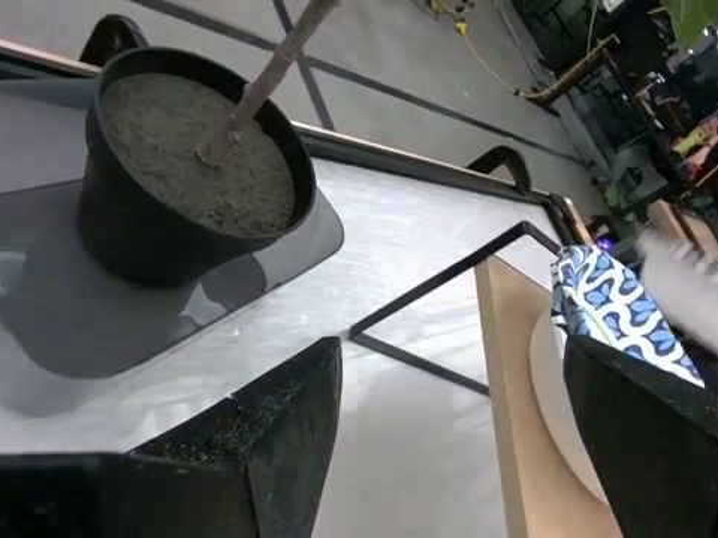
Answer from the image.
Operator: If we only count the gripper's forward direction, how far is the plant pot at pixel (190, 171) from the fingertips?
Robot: Close to 0.159 m.
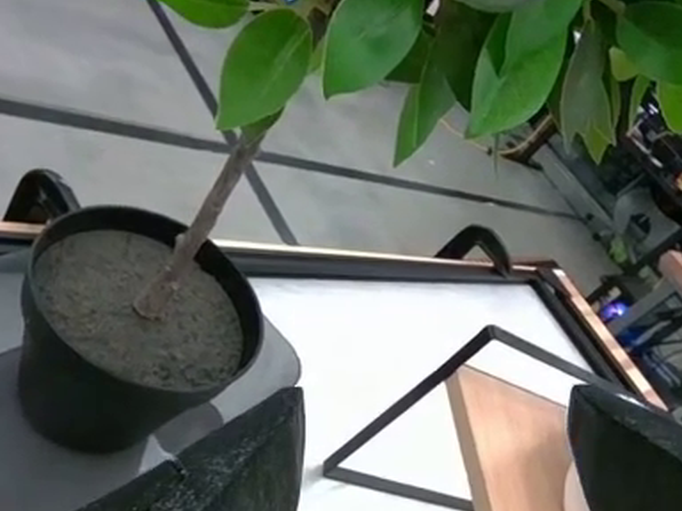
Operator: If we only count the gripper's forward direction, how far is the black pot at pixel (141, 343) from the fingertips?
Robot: Close to 0.167 m.
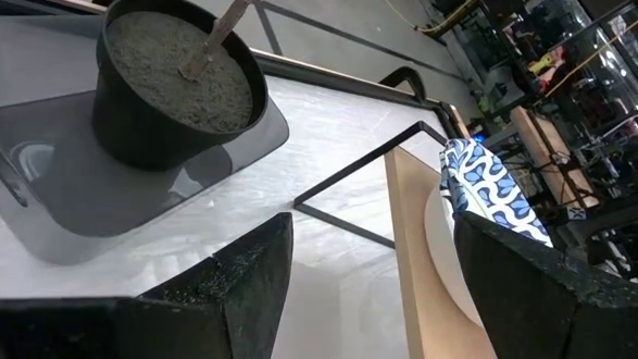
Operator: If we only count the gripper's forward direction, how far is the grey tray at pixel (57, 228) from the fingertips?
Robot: Close to 0.065 m.
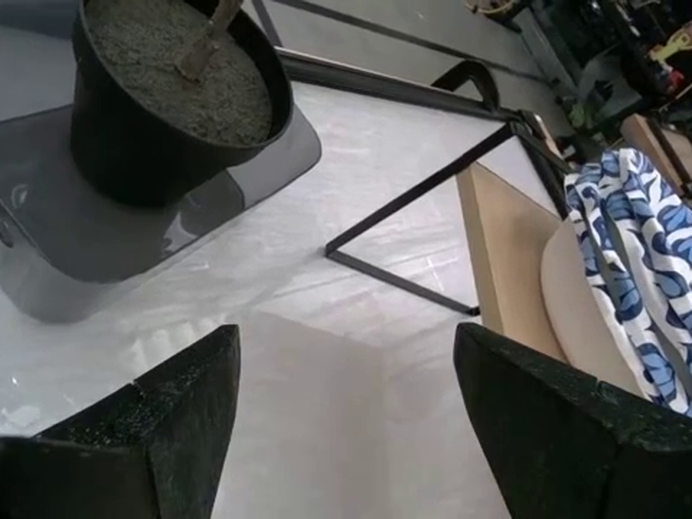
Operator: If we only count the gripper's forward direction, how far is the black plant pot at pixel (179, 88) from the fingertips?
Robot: Close to 0.168 m.
